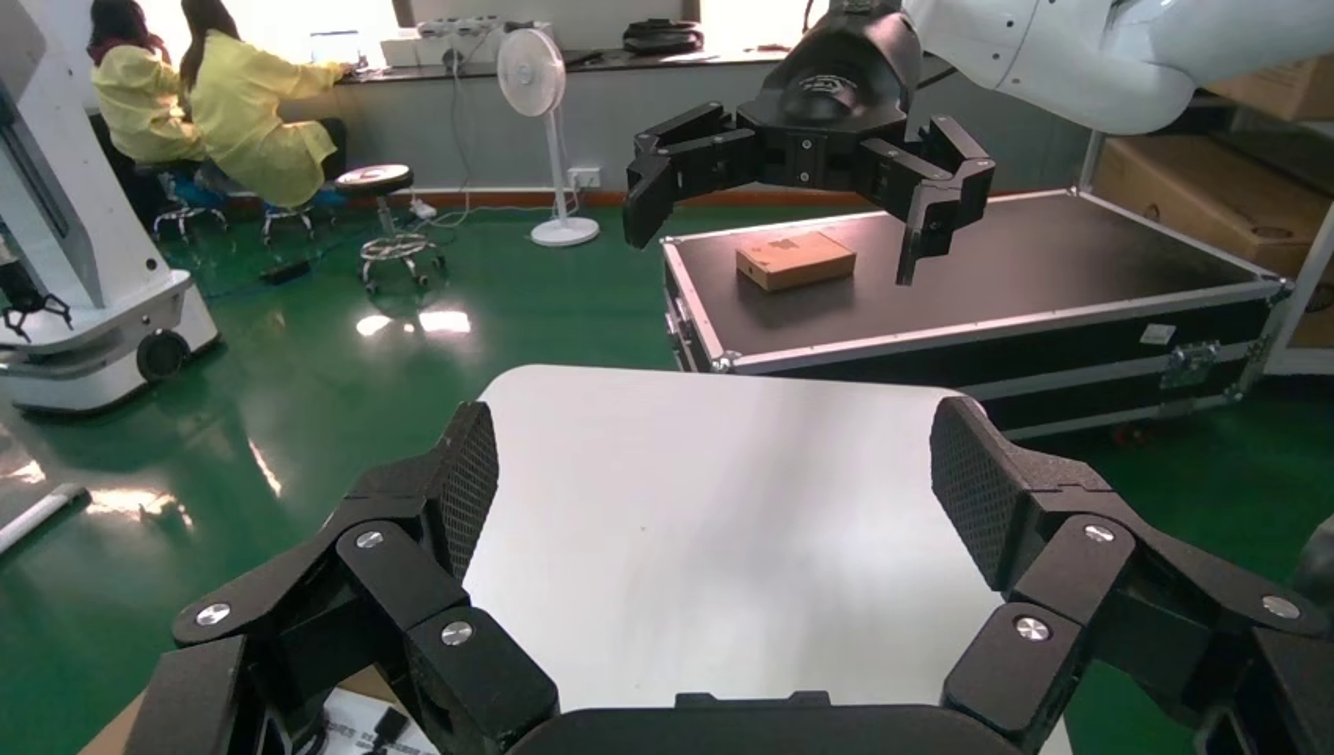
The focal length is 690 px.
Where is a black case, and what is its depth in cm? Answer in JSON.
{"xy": [1095, 323], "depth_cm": 147.2}
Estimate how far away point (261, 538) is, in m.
1.748
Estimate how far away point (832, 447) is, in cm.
69.2
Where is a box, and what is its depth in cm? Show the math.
Pixel: (785, 263)
Edge pixels: (741, 272), (849, 250)
Apparent size = sqrt((849 - 741)^2 + (272 - 250)^2) = 110 px
Physical size ≈ 27.1 cm
Distance = focal length * physical size / apparent size = 690 * 27.1 / 110 = 170.0 cm
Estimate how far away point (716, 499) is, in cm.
63.6
